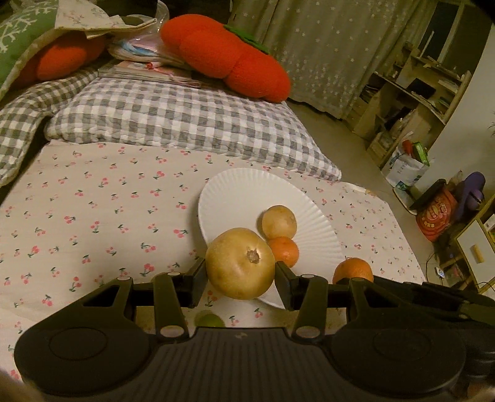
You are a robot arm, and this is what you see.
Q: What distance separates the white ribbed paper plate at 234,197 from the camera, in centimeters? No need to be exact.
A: approx. 30 cm
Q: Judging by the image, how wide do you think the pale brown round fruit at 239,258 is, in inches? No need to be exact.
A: approx. 2 in
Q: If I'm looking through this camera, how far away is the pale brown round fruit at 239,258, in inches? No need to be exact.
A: approx. 5 in
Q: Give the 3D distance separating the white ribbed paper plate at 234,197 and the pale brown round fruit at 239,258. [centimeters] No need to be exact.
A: approx. 17 cm
